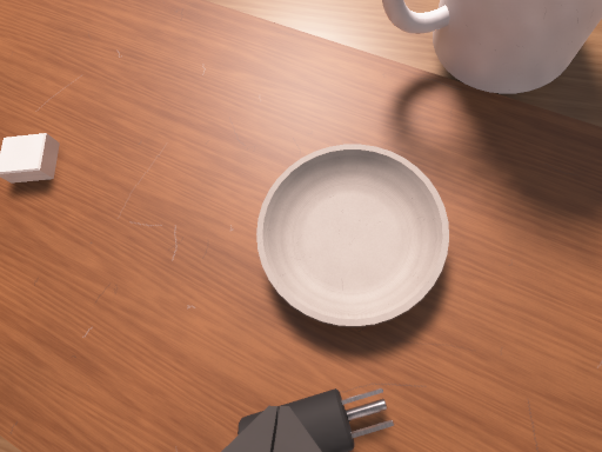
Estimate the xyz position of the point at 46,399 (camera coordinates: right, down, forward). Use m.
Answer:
(-0.126, 0.086, 0.207)

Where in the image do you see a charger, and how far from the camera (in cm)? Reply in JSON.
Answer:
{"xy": [332, 418], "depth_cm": 16.4}

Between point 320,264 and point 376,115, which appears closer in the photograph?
point 320,264

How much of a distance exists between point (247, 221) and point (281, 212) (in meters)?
0.023

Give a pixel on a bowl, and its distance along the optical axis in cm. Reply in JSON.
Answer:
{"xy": [353, 234], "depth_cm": 21.1}

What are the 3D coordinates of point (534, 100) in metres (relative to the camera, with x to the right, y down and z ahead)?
(0.128, -0.069, 0.228)

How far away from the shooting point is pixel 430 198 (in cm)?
20.0

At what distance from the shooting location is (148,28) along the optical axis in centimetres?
27.8

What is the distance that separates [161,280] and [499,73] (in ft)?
0.681

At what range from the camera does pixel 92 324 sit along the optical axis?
216 mm

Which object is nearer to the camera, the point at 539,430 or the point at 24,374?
the point at 539,430

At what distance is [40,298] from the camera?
8.84 inches

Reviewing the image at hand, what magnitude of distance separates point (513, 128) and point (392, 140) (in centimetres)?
6.4

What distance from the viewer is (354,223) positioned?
0.213 m

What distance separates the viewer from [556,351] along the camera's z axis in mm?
187

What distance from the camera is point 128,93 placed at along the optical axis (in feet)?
0.861

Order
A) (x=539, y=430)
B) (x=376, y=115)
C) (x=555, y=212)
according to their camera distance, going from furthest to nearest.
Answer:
(x=376, y=115)
(x=555, y=212)
(x=539, y=430)

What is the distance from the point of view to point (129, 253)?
0.744 feet

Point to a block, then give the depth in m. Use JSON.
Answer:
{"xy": [28, 158], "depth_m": 0.239}

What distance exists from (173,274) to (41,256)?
79 millimetres
